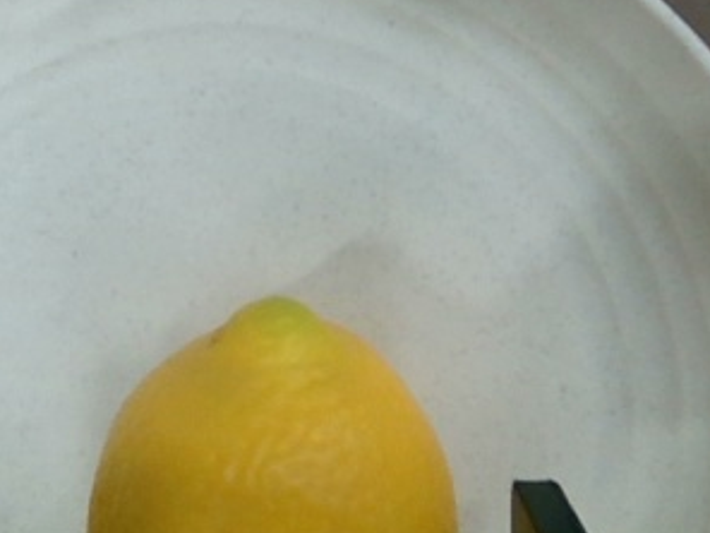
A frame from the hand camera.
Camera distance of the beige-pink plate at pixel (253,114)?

166 mm

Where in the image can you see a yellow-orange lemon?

(279,531)

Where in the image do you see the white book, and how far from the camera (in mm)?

not in view

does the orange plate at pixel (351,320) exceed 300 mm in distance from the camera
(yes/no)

orange plate not visible

